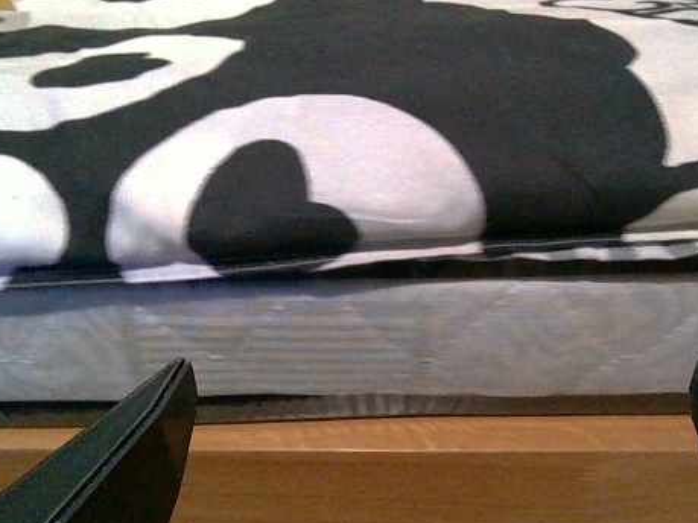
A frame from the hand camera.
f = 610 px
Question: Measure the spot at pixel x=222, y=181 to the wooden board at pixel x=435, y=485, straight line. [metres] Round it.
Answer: 0.14 m

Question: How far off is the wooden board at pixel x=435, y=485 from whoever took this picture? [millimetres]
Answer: 228 mm

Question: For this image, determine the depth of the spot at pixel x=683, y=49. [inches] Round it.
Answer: 9 in

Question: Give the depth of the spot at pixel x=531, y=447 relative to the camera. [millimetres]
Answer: 217 mm

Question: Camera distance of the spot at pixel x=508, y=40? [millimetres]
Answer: 253 mm

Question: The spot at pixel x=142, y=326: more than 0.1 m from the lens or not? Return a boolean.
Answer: True

